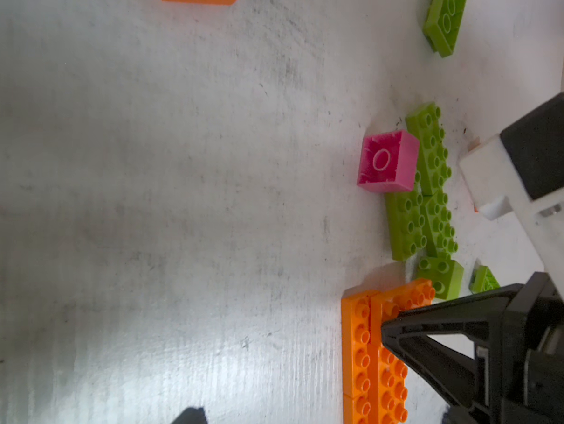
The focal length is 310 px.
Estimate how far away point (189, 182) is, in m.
0.134
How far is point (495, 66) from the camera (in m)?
0.350
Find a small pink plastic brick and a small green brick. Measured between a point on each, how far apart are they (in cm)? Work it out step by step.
Small pink plastic brick: pixel (389, 151), depth ≈ 19.4 cm
Small green brick: pixel (443, 272), depth ≈ 24.9 cm
Gap across the image ≈ 9.2 cm
Depth gap = 24.9 - 19.4 = 5.5 cm
Distance = √(gap across the image² + depth gap²) = √(9.2² + 5.5²) = 10.7 cm
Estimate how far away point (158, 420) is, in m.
0.133
